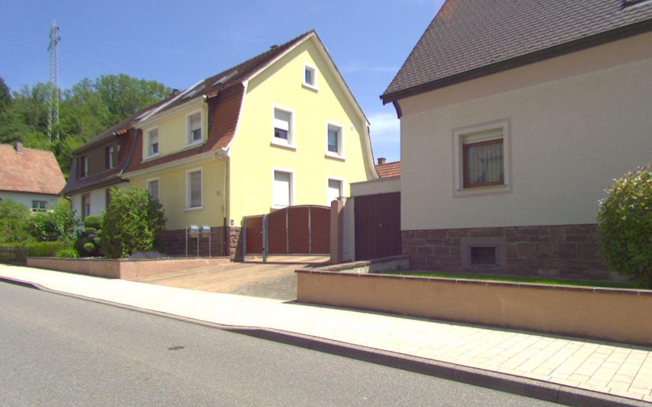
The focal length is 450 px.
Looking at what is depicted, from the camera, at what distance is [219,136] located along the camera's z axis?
17925 mm

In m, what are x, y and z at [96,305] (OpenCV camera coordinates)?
(-4.97, 2.16, 9.80)

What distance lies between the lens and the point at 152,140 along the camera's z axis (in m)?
22.2

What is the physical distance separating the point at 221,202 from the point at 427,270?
30.5 feet

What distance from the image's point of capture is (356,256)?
13.6 m

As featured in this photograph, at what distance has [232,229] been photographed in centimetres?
1713

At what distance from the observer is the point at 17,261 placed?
20767mm

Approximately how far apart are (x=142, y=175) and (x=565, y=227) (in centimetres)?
1849

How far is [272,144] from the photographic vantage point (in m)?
18.9

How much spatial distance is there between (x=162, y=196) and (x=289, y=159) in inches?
242

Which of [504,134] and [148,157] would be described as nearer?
[504,134]

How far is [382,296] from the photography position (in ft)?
24.6

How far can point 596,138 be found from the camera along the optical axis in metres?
8.83

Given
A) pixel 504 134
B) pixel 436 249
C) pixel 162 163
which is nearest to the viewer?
pixel 504 134

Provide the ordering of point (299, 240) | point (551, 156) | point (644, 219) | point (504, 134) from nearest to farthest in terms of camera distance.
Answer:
point (644, 219) < point (551, 156) < point (504, 134) < point (299, 240)

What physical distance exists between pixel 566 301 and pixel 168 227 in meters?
17.7

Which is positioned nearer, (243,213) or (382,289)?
(382,289)

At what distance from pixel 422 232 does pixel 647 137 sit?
16.4 ft

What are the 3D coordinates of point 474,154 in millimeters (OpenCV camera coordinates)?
(3636, -1163, 11086)

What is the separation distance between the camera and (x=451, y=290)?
6716mm

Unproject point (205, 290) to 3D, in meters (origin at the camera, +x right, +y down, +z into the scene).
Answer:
(-3.04, 2.14, 11.38)

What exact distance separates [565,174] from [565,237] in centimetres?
126

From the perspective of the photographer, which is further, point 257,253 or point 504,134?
point 257,253
